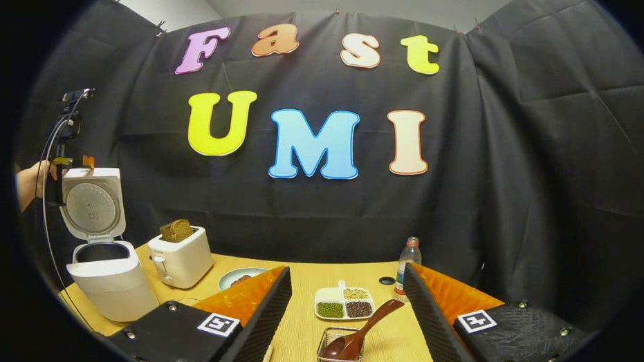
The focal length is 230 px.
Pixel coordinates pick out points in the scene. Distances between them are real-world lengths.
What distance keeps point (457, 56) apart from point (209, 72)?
4.316ft

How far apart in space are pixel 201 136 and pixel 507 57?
1.437m

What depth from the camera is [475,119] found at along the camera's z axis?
778 mm

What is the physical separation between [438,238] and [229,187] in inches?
36.94

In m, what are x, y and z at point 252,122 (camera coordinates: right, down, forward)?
(-0.303, -0.281, 0.894)

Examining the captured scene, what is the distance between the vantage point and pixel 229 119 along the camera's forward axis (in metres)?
0.889

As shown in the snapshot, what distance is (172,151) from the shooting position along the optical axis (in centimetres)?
87.5

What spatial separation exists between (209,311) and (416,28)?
146.9 centimetres

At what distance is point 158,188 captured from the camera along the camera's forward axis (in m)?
0.870

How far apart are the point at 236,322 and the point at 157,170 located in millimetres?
1128

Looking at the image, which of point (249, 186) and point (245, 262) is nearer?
point (245, 262)

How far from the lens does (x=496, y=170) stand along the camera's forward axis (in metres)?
0.661

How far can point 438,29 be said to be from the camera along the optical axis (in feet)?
2.906

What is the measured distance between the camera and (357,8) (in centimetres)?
93.0

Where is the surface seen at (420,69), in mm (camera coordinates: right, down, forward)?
(475, -632, 891)

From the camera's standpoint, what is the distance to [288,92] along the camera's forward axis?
2.941 feet

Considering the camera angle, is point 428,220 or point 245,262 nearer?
point 245,262

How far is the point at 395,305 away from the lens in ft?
0.968

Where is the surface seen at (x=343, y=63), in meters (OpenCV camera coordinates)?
(0.087, -0.622, 0.901)

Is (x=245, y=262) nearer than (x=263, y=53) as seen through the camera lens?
Yes

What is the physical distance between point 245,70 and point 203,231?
81.3 cm
